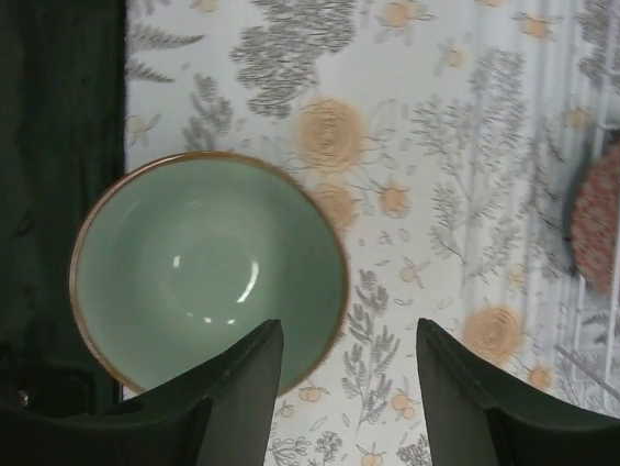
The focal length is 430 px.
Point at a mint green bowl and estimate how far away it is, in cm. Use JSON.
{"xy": [203, 246], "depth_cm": 24.8}
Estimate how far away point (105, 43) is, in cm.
21.8
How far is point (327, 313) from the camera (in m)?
0.212
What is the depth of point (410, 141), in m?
0.259
